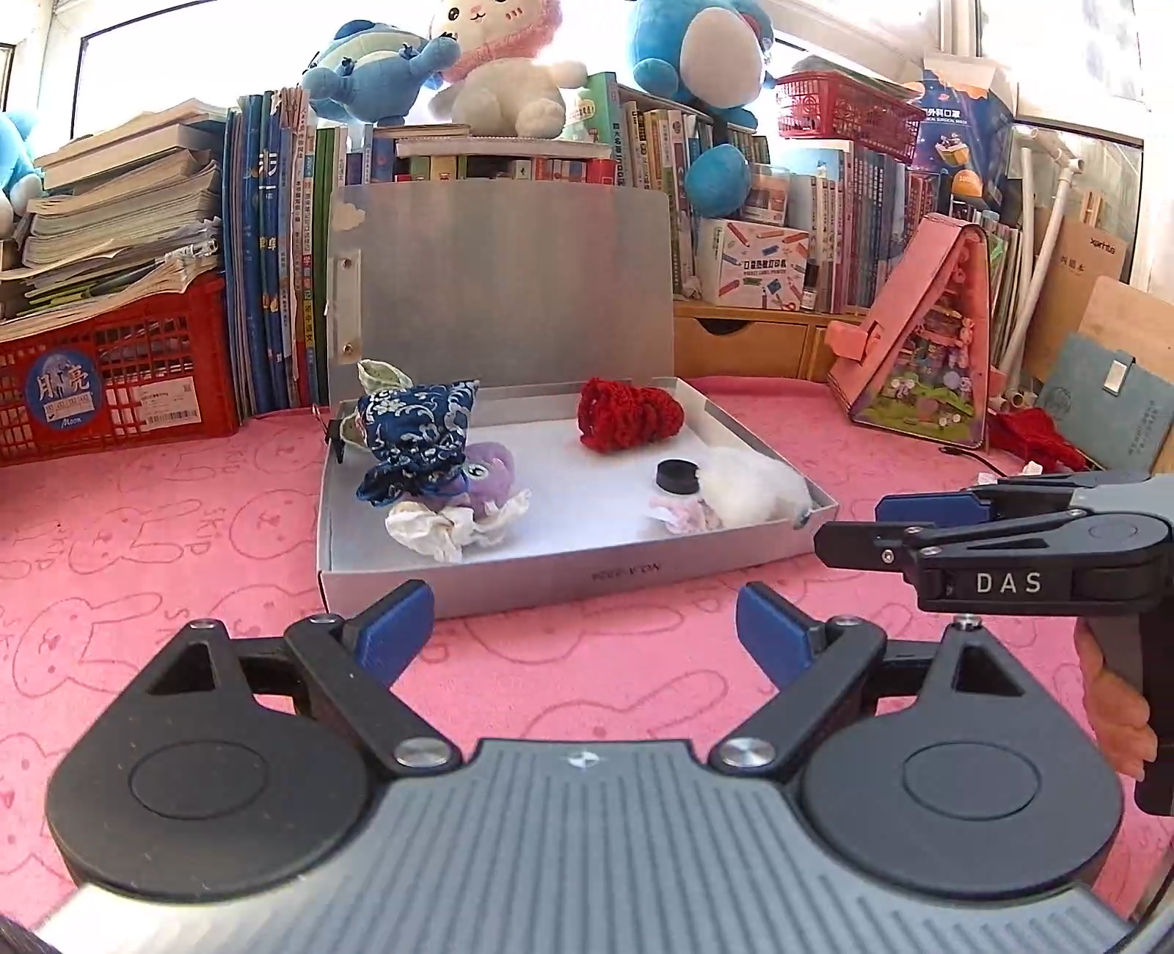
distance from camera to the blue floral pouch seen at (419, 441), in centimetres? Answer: Roughly 28.9 centimetres.
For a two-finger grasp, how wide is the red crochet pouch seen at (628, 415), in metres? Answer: Probably around 0.053 metres.
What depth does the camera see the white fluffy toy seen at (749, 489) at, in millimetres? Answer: About 303 millimetres from the camera.
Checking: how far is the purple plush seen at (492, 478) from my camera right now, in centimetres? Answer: It's roughly 31.5 centimetres from the lens.
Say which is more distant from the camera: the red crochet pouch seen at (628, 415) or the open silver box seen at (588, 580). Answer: The farther one is the red crochet pouch.
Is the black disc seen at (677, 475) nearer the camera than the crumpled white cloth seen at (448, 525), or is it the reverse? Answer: Should be the crumpled white cloth.
